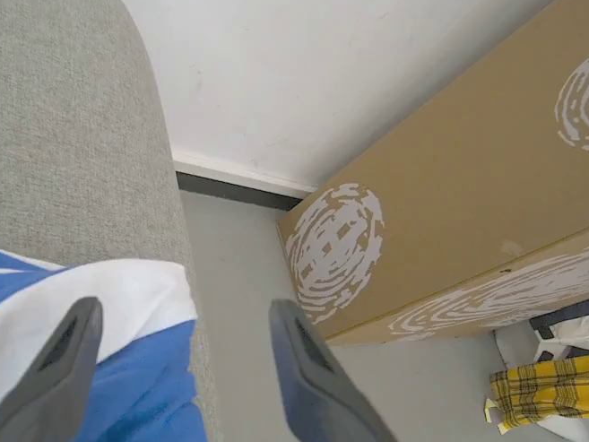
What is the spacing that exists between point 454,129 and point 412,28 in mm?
138

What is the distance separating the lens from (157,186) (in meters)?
0.250

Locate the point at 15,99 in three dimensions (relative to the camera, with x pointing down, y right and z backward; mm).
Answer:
(-64, -140, -204)

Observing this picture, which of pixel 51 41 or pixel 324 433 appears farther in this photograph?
pixel 51 41

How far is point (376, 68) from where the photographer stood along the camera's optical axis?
0.664 m

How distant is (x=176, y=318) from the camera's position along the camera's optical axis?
0.158 m

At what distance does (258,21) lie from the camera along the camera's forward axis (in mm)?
534

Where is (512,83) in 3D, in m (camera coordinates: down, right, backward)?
(-0.157, 0.245, -0.590)

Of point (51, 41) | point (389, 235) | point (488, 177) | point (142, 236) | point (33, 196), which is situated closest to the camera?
point (33, 196)

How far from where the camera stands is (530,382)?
96.2 cm

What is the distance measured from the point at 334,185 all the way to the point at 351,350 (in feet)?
0.973

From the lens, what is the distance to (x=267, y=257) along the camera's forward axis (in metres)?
0.794

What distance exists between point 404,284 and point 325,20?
358mm

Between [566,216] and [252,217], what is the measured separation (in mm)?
460

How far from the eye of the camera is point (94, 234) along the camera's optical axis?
7.62 inches

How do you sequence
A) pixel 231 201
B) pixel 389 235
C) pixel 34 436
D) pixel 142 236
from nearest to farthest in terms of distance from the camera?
1. pixel 34 436
2. pixel 142 236
3. pixel 389 235
4. pixel 231 201

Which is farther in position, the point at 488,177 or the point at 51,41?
the point at 488,177

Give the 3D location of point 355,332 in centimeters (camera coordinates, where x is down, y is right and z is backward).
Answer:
(17.7, 9.3, -72.9)

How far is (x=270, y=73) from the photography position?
609 mm

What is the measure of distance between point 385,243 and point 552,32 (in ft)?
1.005

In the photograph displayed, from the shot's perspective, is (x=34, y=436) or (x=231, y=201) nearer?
(x=34, y=436)

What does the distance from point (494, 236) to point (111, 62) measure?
1.549 ft

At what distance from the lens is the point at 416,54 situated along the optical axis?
0.660 meters
